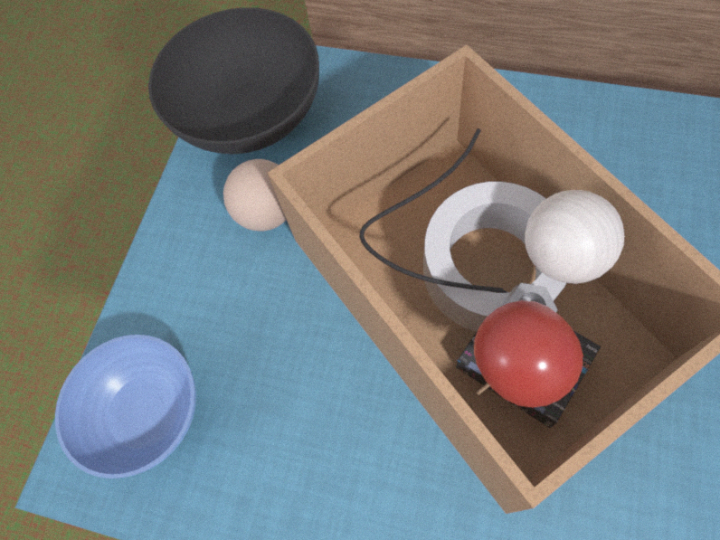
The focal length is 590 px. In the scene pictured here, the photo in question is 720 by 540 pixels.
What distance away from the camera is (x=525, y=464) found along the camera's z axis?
0.470 m

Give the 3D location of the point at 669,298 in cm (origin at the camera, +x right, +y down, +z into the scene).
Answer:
(23.5, 2.1, 45.1)

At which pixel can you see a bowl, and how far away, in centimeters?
(235,80), 65.3 centimeters

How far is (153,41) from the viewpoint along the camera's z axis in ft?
5.850

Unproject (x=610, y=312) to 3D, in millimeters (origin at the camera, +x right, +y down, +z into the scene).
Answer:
(216, 37, 514)

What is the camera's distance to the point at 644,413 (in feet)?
1.202

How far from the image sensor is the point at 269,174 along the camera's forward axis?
1.516 feet

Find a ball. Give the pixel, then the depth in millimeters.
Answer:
(253,196), 524 millimeters

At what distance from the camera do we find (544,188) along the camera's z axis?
0.512 m

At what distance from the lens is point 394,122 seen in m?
0.504

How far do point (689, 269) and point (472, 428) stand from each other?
19.1 cm

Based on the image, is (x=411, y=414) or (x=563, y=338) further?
(x=411, y=414)

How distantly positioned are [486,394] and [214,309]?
0.837ft

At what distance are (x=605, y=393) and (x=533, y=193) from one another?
0.572 feet

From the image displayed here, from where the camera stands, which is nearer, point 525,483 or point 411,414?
point 525,483

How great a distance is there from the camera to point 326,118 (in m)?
0.628

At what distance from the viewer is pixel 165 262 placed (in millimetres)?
575

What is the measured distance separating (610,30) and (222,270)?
26.54 inches

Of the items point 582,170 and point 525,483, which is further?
point 582,170
